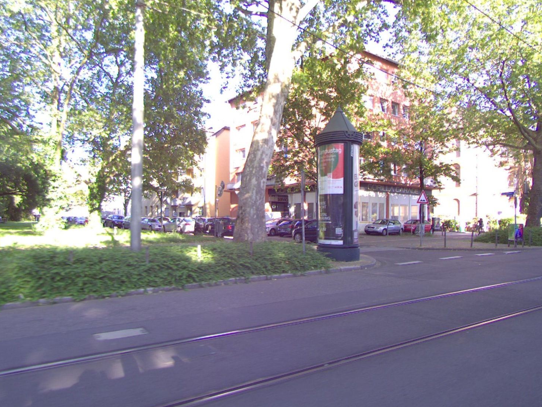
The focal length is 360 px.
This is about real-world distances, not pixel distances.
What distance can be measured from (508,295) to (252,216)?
279 inches

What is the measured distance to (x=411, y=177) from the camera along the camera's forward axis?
39.0m

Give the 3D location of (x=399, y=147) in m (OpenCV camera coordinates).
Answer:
(10.91, -4.62, 32.38)

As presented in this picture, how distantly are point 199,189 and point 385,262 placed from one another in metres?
43.5

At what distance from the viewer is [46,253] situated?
24.0 feet

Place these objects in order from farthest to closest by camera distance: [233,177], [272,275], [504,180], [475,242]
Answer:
[504,180] > [233,177] > [475,242] > [272,275]

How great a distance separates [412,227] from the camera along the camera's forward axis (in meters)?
34.0

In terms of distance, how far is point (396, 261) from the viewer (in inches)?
520

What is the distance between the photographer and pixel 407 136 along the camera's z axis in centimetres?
3244

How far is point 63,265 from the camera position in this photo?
7118 millimetres

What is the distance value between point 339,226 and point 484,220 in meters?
38.5

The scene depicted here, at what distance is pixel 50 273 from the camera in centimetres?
694

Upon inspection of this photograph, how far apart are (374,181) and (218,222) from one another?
19.9 meters

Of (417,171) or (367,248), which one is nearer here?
(367,248)

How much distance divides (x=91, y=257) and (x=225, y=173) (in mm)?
46682

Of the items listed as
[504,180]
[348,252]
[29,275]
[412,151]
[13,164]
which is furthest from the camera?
[504,180]

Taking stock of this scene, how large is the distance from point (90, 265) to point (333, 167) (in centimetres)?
856

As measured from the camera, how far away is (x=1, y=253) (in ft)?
26.4

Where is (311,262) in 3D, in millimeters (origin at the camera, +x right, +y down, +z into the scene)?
(1196, 1719, 11066)

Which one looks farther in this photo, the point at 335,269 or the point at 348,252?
the point at 348,252

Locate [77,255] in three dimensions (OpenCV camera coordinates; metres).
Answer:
(-4.20, 1.07, 7.61)

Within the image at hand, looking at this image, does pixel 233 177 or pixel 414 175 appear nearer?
pixel 414 175

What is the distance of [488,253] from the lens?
15.8m
